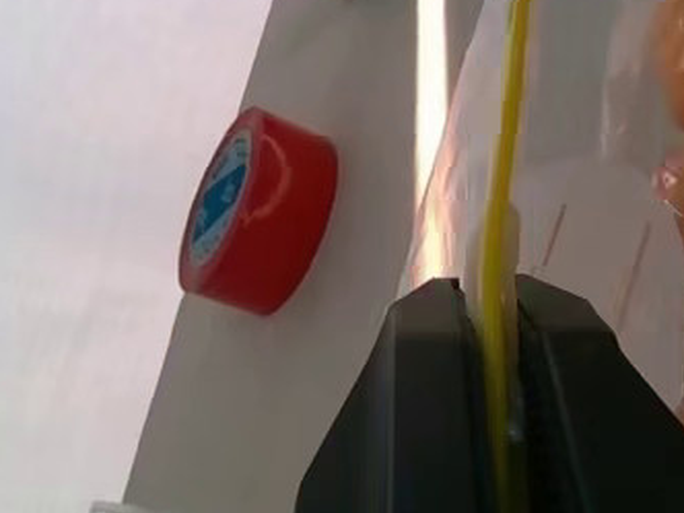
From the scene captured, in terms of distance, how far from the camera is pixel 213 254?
1.472 feet

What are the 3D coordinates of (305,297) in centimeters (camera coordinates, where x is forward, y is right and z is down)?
(43.7, -1.9, 2.1)

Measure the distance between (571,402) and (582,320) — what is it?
0.036ft

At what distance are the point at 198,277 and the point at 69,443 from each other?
0.463 m

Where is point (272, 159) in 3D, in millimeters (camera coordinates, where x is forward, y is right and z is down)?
(439, -36, -53)

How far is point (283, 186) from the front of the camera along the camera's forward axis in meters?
0.436

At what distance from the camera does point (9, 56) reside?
0.803 metres

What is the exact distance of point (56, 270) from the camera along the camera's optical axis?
844 millimetres

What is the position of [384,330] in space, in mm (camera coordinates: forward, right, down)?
(80, 4, 7)

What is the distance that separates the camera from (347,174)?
0.440 meters

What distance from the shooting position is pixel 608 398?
6.8 centimetres

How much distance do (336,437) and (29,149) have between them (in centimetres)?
81.3

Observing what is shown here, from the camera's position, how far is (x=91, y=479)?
33.33 inches

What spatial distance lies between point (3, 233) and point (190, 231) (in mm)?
376

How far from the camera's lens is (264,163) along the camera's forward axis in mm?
437

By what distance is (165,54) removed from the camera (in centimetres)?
89.1
